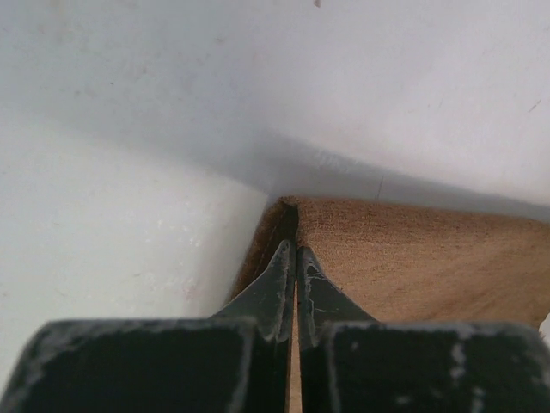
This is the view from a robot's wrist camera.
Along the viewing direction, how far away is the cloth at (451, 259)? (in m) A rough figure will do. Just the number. 0.25
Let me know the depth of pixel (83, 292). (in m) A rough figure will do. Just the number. 0.15
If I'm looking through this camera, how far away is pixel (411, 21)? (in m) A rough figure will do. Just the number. 0.14
